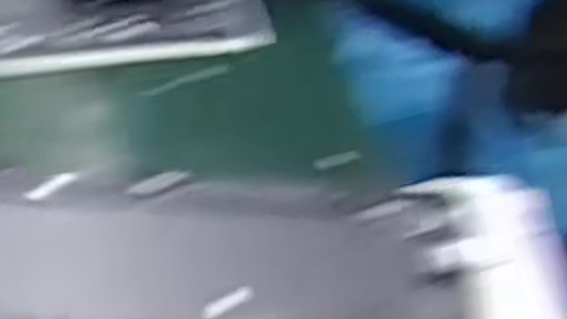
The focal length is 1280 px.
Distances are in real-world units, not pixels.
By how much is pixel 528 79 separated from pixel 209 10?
13.87 inches

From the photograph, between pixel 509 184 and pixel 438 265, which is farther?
pixel 509 184

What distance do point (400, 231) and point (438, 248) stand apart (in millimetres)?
19

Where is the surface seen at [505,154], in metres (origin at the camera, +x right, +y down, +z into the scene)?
(0.206, -0.004, 1.193)

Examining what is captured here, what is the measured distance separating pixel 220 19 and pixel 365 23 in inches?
11.94

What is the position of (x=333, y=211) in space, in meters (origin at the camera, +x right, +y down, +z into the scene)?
(0.020, 0.021, 0.521)

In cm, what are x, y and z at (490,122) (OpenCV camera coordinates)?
(18.9, -3.3, 117.5)

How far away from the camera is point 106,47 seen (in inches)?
35.44

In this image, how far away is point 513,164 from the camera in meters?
1.194

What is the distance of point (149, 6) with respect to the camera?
943 millimetres

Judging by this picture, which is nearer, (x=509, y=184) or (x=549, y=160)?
(x=509, y=184)

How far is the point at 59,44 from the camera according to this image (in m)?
0.904

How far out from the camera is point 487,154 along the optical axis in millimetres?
1183

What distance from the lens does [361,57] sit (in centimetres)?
116.6

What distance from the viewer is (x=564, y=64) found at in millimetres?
1164

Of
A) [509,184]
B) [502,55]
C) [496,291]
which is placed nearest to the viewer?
[496,291]

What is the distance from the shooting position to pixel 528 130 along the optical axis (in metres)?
1.195

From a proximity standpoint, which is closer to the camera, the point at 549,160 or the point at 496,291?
the point at 496,291

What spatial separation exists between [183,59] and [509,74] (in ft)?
1.255

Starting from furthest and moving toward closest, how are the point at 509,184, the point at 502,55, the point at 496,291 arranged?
the point at 502,55 → the point at 509,184 → the point at 496,291

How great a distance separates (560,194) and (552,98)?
0.096m

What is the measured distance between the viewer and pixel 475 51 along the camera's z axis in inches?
45.49

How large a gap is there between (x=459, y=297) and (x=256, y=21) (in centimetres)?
51.0
